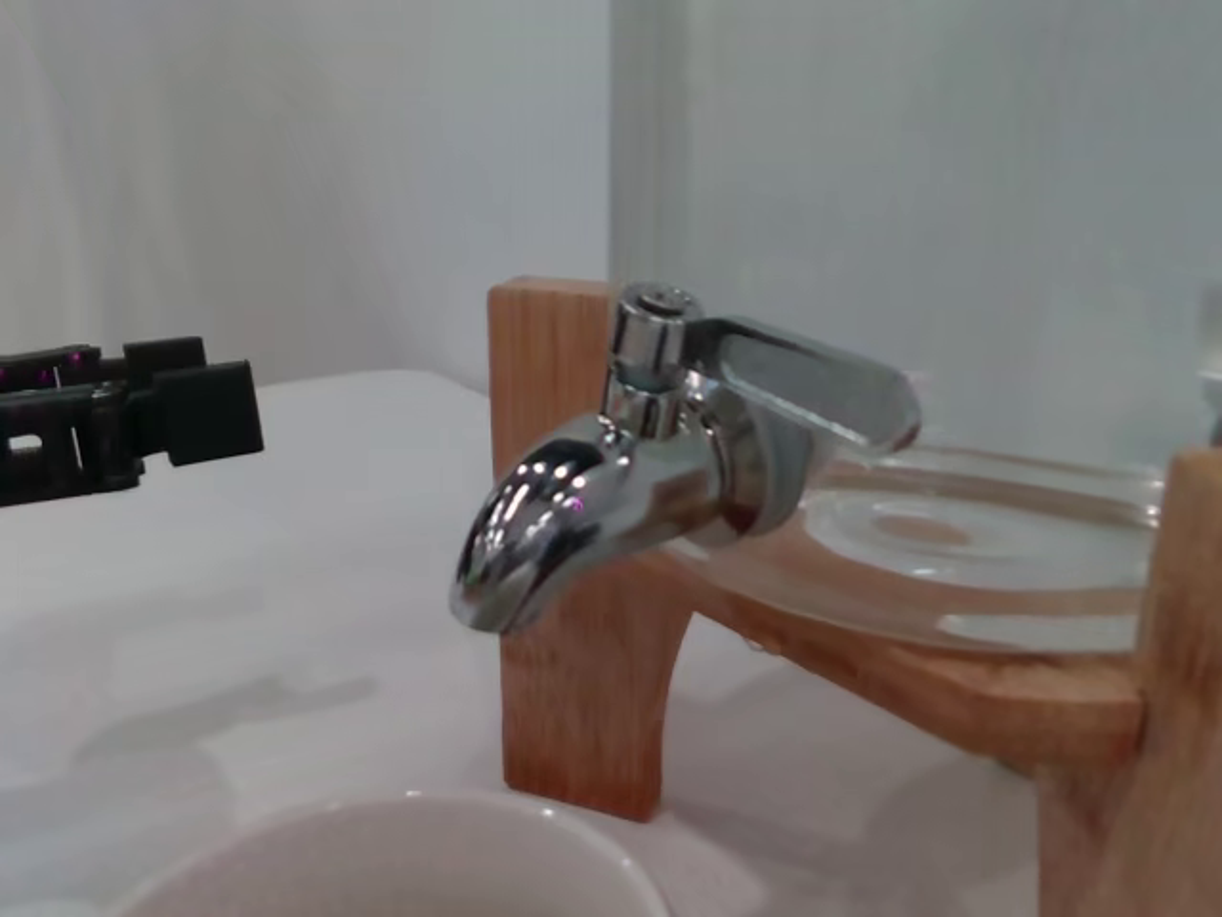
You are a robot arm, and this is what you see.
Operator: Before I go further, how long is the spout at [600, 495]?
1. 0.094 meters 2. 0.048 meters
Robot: 2
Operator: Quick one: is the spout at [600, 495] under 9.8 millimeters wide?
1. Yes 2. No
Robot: 2
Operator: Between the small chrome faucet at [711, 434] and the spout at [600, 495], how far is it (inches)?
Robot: 0.9 inches
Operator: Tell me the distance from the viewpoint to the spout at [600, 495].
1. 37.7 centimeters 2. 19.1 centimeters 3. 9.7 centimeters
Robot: 2
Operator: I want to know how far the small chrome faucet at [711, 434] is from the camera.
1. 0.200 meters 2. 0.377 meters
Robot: 1
